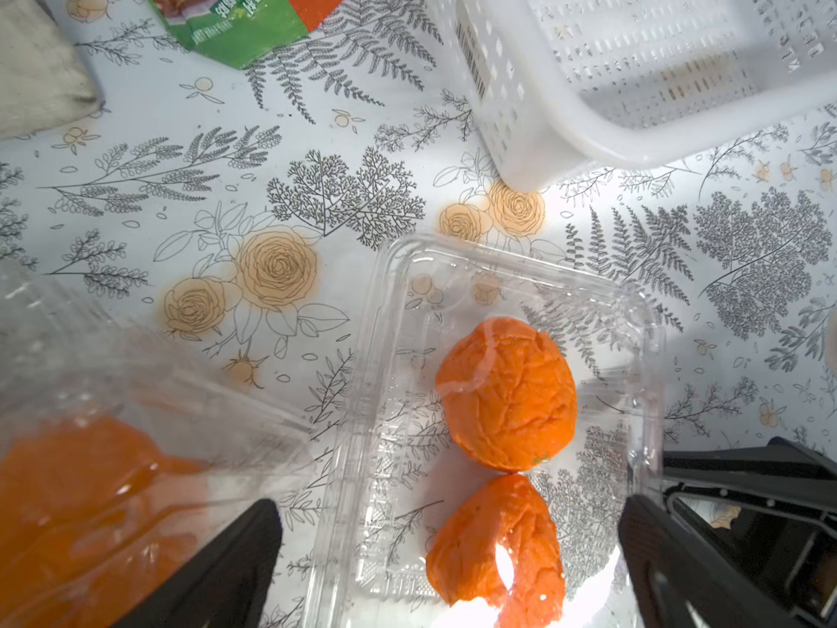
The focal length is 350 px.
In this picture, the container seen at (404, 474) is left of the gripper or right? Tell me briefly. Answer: Hmm, left.
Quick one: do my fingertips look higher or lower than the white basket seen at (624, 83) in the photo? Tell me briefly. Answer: In the photo, the fingertips appear lower than the white basket seen at (624, 83).
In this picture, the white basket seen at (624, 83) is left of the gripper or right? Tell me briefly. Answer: Hmm, right.
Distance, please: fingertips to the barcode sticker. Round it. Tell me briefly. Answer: Approximately 20 cm.
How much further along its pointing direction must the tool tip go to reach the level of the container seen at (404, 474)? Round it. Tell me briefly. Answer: About 7 cm along the axis.
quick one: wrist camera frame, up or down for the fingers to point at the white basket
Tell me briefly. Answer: Needs to go up.
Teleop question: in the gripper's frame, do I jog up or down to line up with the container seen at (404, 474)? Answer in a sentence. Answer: Go down.
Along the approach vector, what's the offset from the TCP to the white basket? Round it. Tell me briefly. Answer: Approximately 24 cm.
